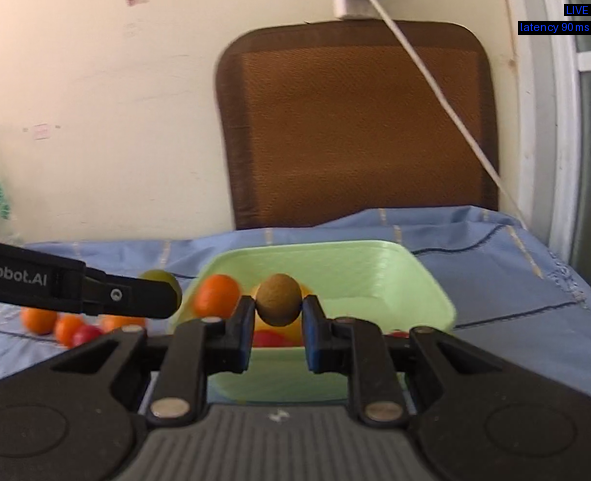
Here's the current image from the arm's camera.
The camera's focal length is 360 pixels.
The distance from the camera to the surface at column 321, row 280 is 334 mm.
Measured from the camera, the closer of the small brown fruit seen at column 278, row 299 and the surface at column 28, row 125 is the small brown fruit seen at column 278, row 299.
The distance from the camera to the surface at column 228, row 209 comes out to 496 mm.
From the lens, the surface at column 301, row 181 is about 463 mm away.
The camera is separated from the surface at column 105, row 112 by 453 mm.
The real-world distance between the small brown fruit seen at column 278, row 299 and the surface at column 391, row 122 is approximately 367 mm.
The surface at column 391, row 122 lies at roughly 436 mm from the camera.
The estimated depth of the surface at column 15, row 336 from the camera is 267 mm.
